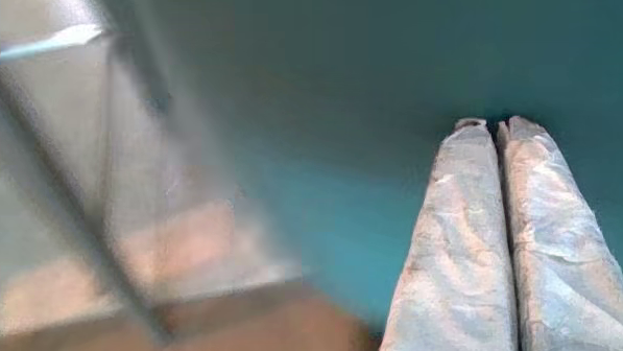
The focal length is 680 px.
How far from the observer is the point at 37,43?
1.38 meters

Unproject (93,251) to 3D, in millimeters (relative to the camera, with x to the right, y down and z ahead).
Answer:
(-223, 80, 763)

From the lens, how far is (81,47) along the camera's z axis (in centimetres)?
135.7

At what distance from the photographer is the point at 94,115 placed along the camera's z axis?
48.51 inches

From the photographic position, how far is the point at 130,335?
0.95m

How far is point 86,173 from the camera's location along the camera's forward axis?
114.5 centimetres

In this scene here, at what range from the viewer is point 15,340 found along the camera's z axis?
0.97 meters

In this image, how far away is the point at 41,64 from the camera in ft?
4.39

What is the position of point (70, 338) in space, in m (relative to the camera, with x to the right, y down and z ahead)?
(-0.310, 0.216, 0.958)

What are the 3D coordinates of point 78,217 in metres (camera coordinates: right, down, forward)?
(-0.226, 0.042, 0.726)

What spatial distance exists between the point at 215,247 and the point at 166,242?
7.4cm

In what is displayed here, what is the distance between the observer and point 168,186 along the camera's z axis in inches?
43.58

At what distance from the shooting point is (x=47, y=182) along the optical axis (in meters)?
0.68
